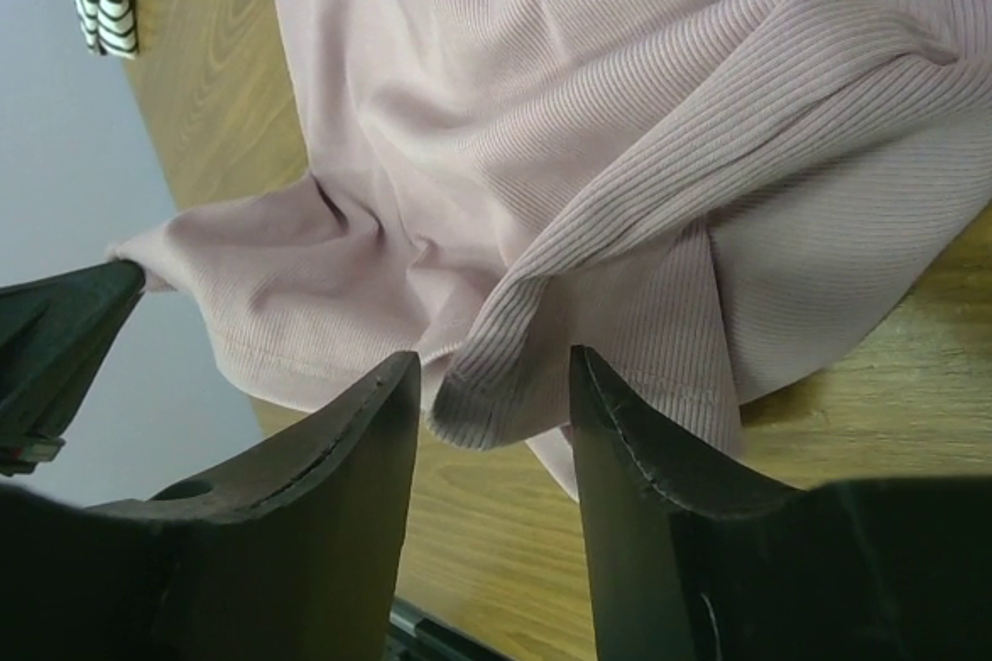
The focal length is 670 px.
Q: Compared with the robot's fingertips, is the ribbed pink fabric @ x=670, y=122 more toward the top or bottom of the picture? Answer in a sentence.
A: The ribbed pink fabric @ x=670, y=122 is closer to the top edge than the robot's fingertips.
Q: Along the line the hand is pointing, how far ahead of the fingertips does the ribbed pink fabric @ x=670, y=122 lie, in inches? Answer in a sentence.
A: To be level with the ribbed pink fabric @ x=670, y=122, the gripper must still advance 0.5 in.
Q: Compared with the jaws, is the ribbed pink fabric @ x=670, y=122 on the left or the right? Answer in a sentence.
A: Aligning the TCP with the ribbed pink fabric @ x=670, y=122 requires a shift to the right.
